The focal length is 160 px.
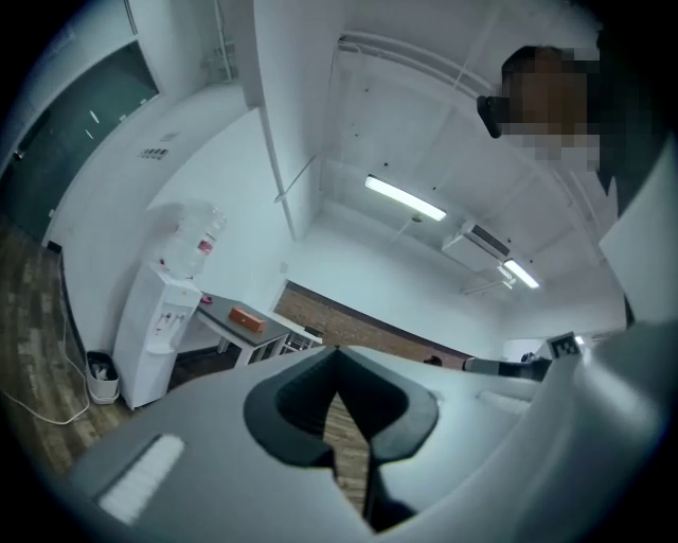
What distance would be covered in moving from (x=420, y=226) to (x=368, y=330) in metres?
2.072

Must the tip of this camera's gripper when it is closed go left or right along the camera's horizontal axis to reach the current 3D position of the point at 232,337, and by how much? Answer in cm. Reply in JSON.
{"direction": "left", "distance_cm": 56.5}

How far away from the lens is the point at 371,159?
2064 mm

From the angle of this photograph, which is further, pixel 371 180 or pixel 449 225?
pixel 449 225

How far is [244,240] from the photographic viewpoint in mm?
1492

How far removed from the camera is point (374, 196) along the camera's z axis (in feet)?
8.313

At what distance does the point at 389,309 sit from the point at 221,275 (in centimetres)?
255.5

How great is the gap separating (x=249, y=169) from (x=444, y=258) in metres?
3.376

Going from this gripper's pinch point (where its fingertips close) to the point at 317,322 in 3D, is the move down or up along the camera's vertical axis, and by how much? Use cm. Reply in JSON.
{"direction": "down", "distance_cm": 89.8}

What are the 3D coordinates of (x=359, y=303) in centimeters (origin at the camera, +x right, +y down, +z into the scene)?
(44.5, 62.2, 273.1)

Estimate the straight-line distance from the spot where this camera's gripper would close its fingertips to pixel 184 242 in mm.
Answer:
943

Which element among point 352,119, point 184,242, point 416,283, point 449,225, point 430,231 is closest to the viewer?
point 184,242

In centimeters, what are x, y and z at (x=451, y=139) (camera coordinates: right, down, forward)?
(139.0, -151.9, 133.8)

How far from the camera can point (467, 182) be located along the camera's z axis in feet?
5.478

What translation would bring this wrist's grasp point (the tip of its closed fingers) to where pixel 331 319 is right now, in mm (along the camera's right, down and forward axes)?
(-59, 850, 2618)

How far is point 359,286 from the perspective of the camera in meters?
2.823

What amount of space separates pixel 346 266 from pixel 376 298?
0.783 meters

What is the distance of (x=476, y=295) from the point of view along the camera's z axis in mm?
2919

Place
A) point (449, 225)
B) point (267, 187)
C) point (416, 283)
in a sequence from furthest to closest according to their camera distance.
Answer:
point (416, 283) > point (449, 225) > point (267, 187)

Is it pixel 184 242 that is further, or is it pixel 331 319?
pixel 331 319

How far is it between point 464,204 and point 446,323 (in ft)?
7.239

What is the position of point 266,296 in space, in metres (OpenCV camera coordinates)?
(-1.132, 0.477, 2.562)

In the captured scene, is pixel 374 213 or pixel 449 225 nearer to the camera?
pixel 449 225

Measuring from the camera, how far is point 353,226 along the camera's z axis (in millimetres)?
3197

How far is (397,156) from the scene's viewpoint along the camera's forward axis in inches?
73.10

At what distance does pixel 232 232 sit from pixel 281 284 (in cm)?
152.8

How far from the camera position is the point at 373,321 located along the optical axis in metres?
2.756
